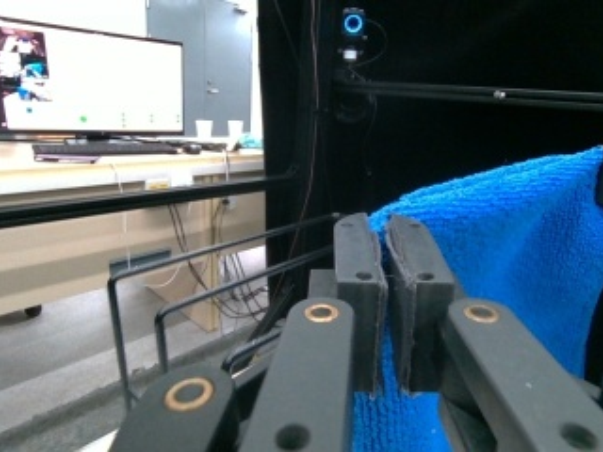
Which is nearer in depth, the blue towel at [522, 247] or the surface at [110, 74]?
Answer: The blue towel at [522, 247] sits closer.
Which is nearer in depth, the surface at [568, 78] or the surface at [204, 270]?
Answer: The surface at [568, 78] is closer.
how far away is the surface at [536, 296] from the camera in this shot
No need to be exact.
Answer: The surface at [536, 296] sits about 18 cm away.
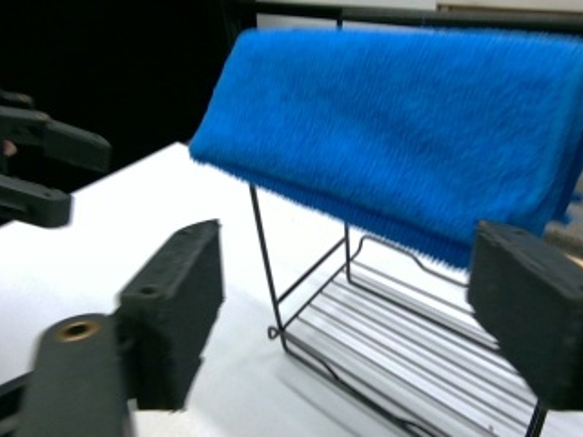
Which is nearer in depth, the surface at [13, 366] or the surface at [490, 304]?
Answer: The surface at [490, 304] sits closer.
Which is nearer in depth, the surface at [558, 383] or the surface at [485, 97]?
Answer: The surface at [558, 383] is closer.
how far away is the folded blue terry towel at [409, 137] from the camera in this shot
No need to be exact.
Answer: The folded blue terry towel at [409, 137] sits about 14 cm away.
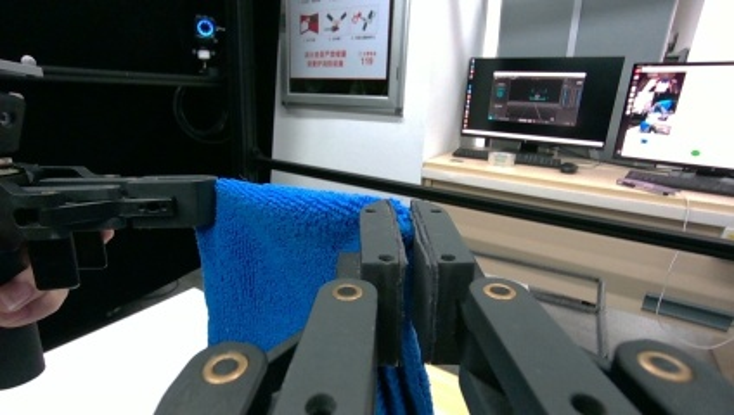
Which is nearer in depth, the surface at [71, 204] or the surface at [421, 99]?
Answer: The surface at [71, 204] sits closer.
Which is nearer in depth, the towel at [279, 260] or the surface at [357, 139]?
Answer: The towel at [279, 260] is closer.
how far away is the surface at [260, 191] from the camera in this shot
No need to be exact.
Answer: The surface at [260, 191] sits about 17 cm away.
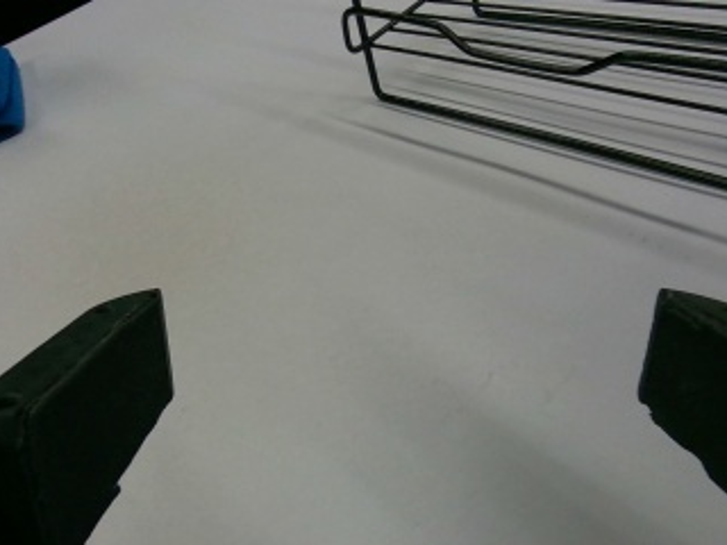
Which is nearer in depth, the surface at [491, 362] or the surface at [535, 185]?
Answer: The surface at [491, 362] sits closer.
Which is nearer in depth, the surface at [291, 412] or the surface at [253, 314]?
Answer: The surface at [291, 412] is closer.
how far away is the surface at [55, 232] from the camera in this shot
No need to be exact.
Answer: The surface at [55, 232] sits about 26 cm away.
